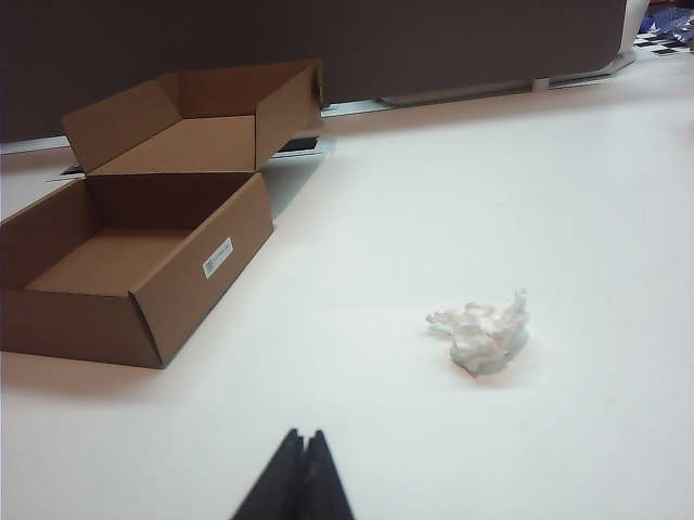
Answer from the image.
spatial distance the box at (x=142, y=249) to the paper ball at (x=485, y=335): 13.0 inches.
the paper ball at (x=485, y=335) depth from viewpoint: 11.8 inches.
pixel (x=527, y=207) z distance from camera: 17.4 inches.
